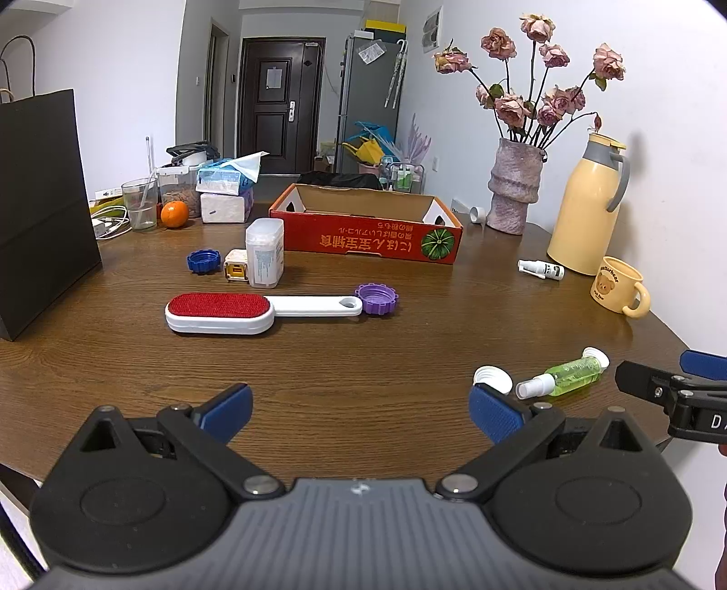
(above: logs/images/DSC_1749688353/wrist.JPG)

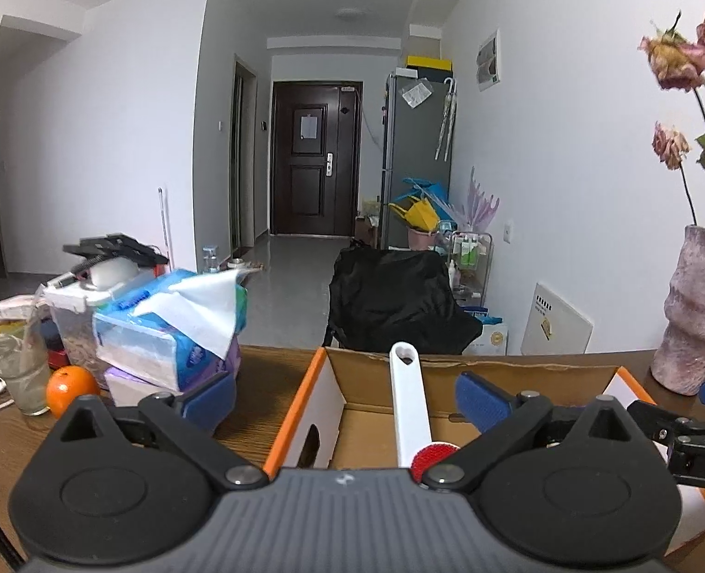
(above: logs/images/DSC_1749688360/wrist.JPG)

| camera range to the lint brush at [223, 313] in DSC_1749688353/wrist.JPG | 357 millimetres |
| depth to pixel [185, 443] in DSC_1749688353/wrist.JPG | 71 millimetres |
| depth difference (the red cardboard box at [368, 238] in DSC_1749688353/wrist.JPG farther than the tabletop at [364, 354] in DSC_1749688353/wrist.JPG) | 201 millimetres |
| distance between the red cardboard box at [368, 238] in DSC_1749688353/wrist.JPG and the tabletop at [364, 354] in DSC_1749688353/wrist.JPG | 259 millimetres |
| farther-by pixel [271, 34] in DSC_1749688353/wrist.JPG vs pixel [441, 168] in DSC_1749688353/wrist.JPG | 1541 millimetres |
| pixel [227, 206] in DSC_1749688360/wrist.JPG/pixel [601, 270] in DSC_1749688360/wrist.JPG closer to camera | pixel [601, 270] in DSC_1749688360/wrist.JPG |
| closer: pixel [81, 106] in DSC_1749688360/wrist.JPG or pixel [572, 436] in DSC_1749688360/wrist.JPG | pixel [572, 436] in DSC_1749688360/wrist.JPG |
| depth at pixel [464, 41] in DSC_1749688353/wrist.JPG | 1454 millimetres |
